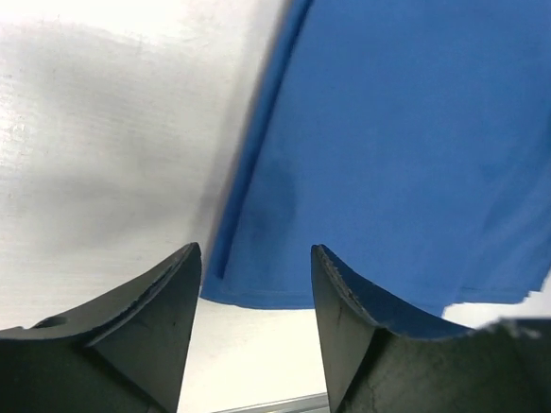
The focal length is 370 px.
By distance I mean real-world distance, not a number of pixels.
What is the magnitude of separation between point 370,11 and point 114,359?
18.8 cm

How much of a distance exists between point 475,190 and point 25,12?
0.29 meters

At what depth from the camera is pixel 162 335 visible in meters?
0.10

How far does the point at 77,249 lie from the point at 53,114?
0.06 m

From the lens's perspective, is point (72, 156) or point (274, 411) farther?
point (274, 411)

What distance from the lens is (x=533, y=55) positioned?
0.25 metres

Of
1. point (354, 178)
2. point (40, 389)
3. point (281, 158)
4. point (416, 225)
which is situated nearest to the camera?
point (40, 389)

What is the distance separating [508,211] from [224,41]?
11.22 inches

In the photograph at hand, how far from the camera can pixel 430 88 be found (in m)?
0.22

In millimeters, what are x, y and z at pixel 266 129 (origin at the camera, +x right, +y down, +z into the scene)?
(-4, -38, 180)

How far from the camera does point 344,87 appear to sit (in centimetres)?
19.5

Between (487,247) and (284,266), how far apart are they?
0.712 ft

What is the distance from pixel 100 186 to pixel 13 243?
0.04 m

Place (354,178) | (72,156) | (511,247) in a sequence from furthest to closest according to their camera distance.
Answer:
1. (511,247)
2. (354,178)
3. (72,156)

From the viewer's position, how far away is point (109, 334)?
6.5 centimetres

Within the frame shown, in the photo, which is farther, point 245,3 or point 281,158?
point 281,158

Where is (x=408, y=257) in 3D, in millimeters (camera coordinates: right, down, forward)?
(96, 37, 269)

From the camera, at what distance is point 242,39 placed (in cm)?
16.2

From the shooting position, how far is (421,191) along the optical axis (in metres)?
0.25

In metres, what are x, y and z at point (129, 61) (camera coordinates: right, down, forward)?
(-0.058, -0.057, 0.144)

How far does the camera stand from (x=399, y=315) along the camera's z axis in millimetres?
78

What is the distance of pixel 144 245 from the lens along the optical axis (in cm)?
17.8

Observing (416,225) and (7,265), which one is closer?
(7,265)
